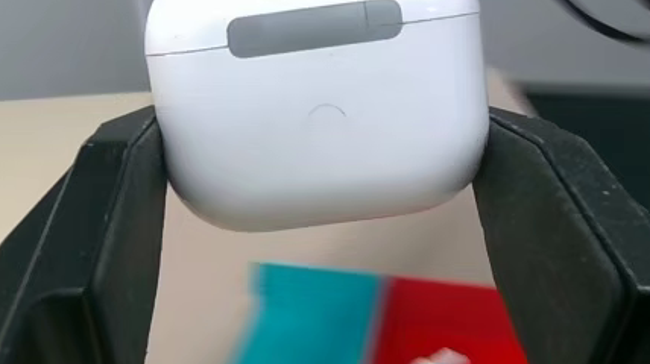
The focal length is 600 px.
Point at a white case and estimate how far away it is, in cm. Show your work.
Location: (336, 108)
Edge pixels: (154, 101), (481, 62)
Apparent size = √((481 − 154)² + (101 − 62)²) = 329 px
True size ≈ 4.9 cm
Distance from the camera = focal length × true size ÷ apparent size = 600 × 4.9 ÷ 329 = 8.9 cm
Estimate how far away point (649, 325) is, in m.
0.058
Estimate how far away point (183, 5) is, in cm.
8.6
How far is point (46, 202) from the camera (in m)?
0.072
